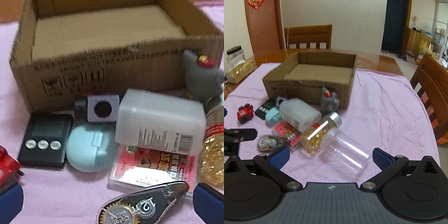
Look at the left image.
**Question:** More than 92 mm wide: is that true of the pale blue oval case at (90, 151)?
**Answer:** no

**Question:** hey which is further back, the open cardboard box at (111, 70) or the white plastic bottle at (158, 122)
**Answer:** open cardboard box

**Question:** What's the range from the camera to the pale blue oval case at (90, 151) in mm? Number only.
**Answer:** 251

